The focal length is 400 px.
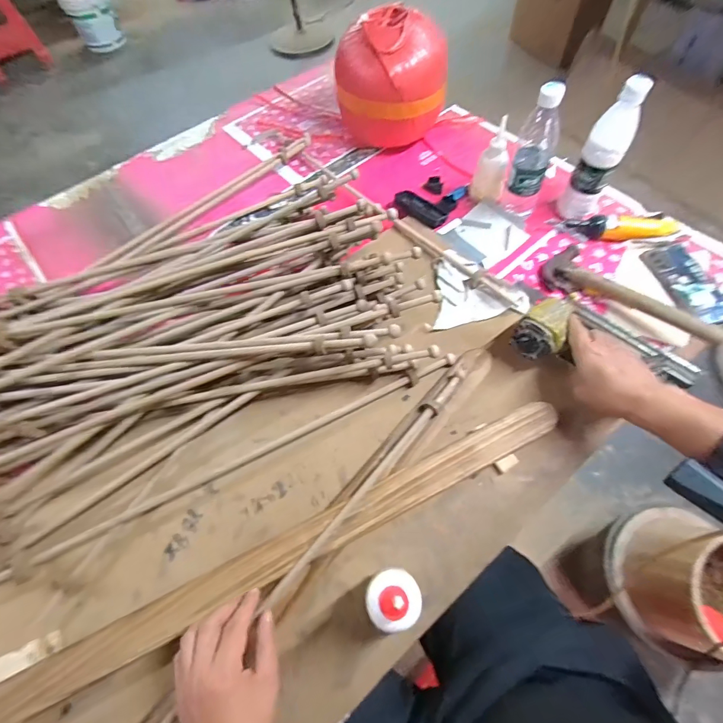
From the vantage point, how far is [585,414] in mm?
513

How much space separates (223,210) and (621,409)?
762mm

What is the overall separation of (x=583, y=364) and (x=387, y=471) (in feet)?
0.947

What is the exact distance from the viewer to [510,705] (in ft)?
1.357

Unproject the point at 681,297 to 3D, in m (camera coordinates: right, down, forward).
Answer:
(0.507, -0.102, 0.629)

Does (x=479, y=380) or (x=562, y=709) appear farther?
(x=479, y=380)

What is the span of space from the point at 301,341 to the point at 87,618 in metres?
0.421

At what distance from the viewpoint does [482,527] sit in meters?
0.507

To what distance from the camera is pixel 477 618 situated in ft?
1.558

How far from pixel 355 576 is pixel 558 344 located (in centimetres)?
40.4

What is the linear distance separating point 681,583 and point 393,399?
59.1cm

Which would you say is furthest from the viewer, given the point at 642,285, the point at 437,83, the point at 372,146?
the point at 372,146

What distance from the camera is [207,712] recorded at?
0.357m

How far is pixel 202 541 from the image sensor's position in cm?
51.6

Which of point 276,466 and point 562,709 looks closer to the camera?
point 562,709

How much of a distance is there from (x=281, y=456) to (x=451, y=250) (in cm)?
44.5

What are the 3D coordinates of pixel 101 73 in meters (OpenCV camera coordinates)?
(-1.353, -1.499, 2.069)

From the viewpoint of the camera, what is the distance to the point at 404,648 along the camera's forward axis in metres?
0.463

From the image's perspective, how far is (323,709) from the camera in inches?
17.16

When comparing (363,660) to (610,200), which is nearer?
(363,660)

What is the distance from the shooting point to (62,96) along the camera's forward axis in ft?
6.641

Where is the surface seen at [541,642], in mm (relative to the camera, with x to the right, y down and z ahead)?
(211, 329, 465)

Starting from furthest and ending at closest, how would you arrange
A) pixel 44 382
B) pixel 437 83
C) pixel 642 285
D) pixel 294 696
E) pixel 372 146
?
pixel 372 146, pixel 437 83, pixel 642 285, pixel 44 382, pixel 294 696
